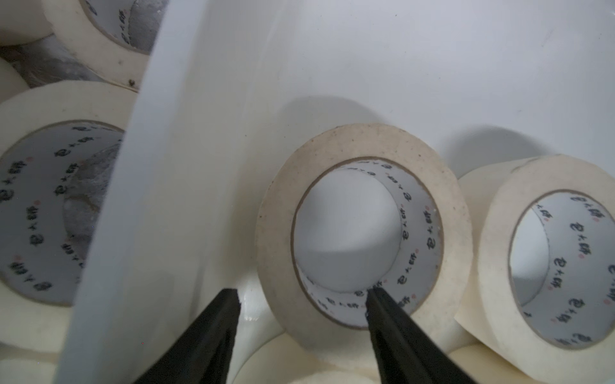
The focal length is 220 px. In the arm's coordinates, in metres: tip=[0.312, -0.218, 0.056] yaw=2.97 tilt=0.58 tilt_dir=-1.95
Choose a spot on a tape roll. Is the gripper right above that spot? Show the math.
Tape roll: at (515, 309)
Spot straight below the gripper: (300, 293)
Error right in the image ~ 0.118 m
Error up in the image ~ -0.013 m
Image right, in the arm's axes = (cos(yaw), sin(yaw)) = (cos(2.97), sin(2.97)) = (-0.985, 0.171)
Image up, in the arm's axes = (-sin(yaw), cos(yaw)) = (-0.171, -0.985)
Move = error right * image right + error up * image up = 0.118 * (-0.985, 0.171) + (-0.013) * (-0.171, -0.985) = (-0.114, 0.033) m
Target = tip + move = (0.312, -0.218) + (-0.114, 0.033) = (0.198, -0.185) m
Distance to move = sqrt((-0.114)**2 + 0.033**2) = 0.119 m
Lined up (within 0.02 m)? 0.119 >= 0.02, so no
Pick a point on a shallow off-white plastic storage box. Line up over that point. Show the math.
Shallow off-white plastic storage box: at (492, 76)
Spot straight below the gripper: (300, 293)
Error right in the image ~ 0.151 m
Error up in the image ~ 0.130 m
Image right, in the arm's axes = (cos(yaw), sin(yaw)) = (cos(2.97), sin(2.97)) = (-0.985, 0.171)
Image up, in the arm's axes = (-sin(yaw), cos(yaw)) = (-0.171, -0.985)
Move = error right * image right + error up * image up = 0.151 * (-0.985, 0.171) + 0.130 * (-0.171, -0.985) = (-0.171, -0.102) m
Target = tip + move = (0.312, -0.218) + (-0.171, -0.102) = (0.141, -0.320) m
Distance to move = sqrt((-0.171)**2 + (-0.102)**2) = 0.199 m
Lined up already (within 0.02 m)? 0.199 >= 0.02, so no
